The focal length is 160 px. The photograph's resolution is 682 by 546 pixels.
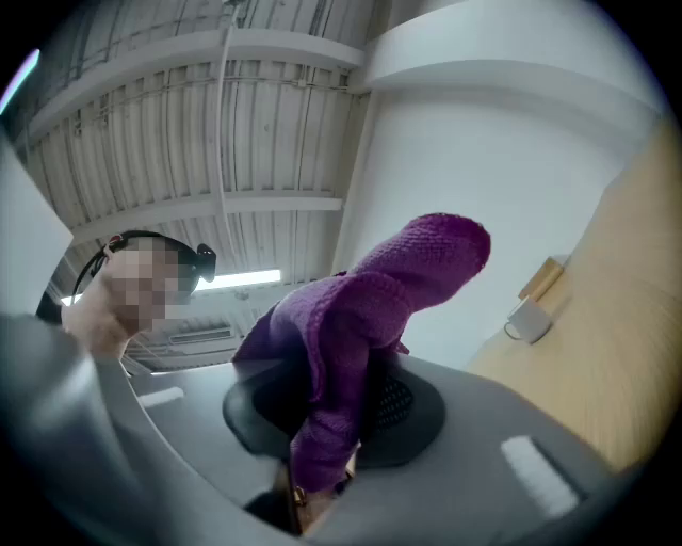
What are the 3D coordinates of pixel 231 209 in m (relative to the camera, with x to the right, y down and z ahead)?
(-1.132, -0.623, 1.467)

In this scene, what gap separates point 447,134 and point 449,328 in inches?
54.08

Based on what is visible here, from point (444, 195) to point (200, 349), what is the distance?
483.9 centimetres

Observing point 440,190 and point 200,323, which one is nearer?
point 440,190

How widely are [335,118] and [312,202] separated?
1031 millimetres

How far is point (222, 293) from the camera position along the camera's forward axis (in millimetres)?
2445

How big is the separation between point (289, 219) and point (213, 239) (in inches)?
42.76

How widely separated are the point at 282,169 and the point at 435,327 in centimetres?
223.6

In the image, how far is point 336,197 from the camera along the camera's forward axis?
2040 mm

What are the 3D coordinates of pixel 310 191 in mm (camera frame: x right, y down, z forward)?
(-371, -1003, 1967)

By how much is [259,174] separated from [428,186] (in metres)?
1.742

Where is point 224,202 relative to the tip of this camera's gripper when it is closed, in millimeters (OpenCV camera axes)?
(-1096, -692, 1192)

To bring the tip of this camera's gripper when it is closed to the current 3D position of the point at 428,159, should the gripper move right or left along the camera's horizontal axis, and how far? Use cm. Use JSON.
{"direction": "right", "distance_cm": 65.6}

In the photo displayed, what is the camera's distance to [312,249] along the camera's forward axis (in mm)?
2604

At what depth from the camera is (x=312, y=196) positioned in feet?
6.150

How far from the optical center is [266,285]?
2.818 metres

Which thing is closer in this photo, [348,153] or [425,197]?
[425,197]

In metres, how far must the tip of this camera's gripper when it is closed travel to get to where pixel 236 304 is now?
3.262

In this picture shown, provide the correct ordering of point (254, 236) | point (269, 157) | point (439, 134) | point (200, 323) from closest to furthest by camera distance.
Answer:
point (439, 134)
point (269, 157)
point (254, 236)
point (200, 323)

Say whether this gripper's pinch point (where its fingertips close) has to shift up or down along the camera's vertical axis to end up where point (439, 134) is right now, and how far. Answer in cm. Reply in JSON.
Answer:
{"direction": "up", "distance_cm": 97.5}

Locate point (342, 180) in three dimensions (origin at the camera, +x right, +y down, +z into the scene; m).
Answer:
(0.041, -1.073, 1.831)

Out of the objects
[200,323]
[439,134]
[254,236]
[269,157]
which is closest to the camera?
[439,134]

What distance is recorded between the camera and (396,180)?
127.0 centimetres

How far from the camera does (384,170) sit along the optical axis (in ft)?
4.502

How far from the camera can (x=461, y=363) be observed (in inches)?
36.37

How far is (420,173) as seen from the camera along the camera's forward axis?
3.451 ft

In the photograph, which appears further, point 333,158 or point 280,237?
point 280,237
